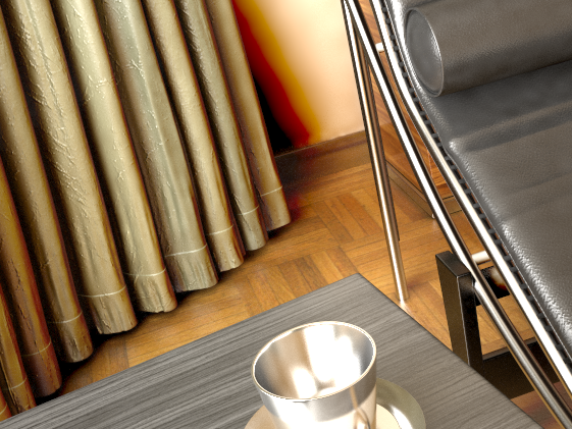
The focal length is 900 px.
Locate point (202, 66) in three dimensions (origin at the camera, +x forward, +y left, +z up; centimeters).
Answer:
(199, 19, 33)

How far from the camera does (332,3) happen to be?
235 cm

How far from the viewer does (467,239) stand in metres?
2.05

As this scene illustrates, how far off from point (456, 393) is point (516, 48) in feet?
1.91

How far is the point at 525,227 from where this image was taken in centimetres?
115

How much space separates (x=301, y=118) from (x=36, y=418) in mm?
1669

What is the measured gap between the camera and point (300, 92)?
7.94 feet

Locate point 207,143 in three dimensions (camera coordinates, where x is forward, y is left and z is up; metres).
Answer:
(2.00, 0.17, 0.16)

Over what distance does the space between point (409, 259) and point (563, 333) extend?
0.95 metres

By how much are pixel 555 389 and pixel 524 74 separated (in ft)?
1.43

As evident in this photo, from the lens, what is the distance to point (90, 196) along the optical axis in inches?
72.0

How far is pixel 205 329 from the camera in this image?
194 cm

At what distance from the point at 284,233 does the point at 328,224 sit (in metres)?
0.11

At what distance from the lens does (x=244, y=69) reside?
2.09 m

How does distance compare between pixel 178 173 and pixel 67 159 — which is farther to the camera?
pixel 178 173

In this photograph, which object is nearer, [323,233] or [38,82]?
[38,82]

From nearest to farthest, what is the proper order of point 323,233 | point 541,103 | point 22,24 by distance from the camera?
point 541,103
point 22,24
point 323,233

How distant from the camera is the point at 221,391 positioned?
0.84 meters

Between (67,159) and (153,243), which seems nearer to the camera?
(67,159)

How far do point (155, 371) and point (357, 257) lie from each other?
4.02ft

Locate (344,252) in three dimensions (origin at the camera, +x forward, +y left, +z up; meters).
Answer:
(2.12, -0.13, -0.08)

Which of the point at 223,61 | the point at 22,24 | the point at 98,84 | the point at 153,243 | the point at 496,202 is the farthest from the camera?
the point at 223,61

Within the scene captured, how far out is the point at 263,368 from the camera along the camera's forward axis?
74 centimetres
